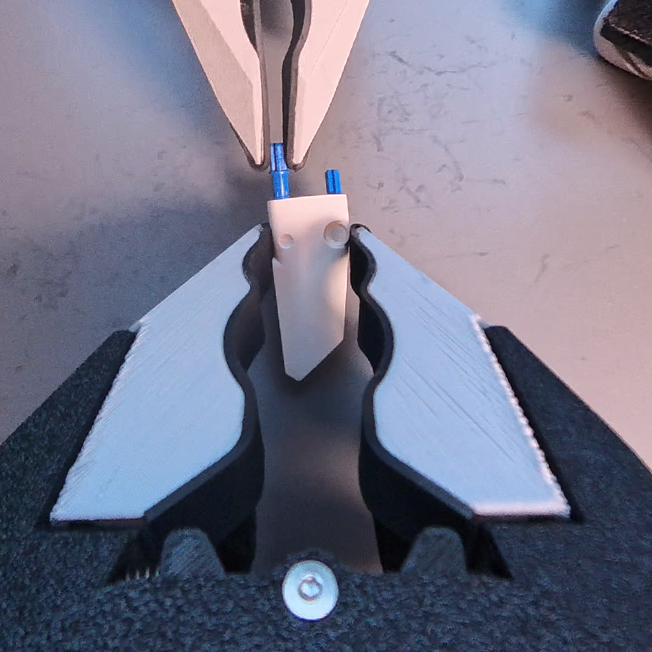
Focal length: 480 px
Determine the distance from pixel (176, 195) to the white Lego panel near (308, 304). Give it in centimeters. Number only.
6.5
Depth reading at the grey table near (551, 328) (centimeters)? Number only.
16.1
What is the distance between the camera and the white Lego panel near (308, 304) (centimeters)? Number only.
14.5
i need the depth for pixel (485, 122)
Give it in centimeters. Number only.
17.4
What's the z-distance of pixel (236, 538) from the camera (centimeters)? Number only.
14.6
